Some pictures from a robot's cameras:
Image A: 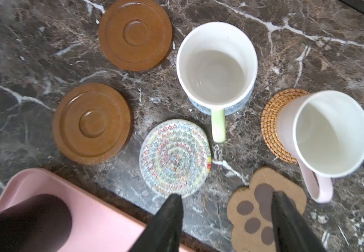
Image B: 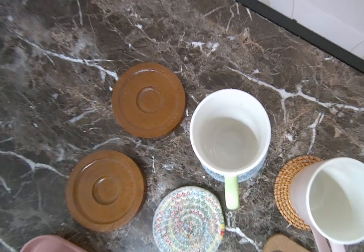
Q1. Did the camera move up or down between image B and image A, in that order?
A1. Down

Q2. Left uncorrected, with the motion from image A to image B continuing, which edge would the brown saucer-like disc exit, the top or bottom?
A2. Bottom

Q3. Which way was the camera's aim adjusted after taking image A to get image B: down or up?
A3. Up

